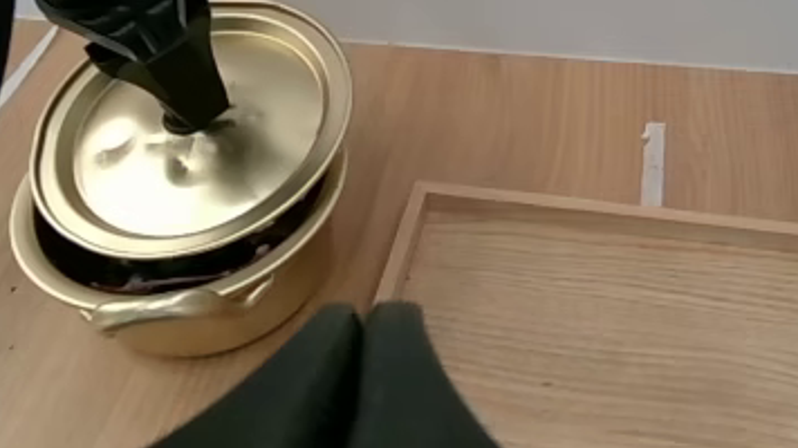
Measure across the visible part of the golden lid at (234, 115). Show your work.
Real size ~ 16.7 cm
Endpoints: (41, 209), (346, 62)
Size in pixels = sqrt((346 - 41)**2 + (209 - 62)**2) = 339 px
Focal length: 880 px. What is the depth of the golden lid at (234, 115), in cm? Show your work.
Distance from the camera = focal length * real size / size in pixels = 880 * 16.7 / 339 = 43.4 cm
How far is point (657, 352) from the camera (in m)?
0.414
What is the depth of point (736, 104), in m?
0.552
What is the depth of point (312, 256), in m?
0.443
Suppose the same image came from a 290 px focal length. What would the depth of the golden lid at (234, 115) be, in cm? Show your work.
Distance from the camera = focal length * real size / size in pixels = 290 * 16.7 / 339 = 14.3 cm
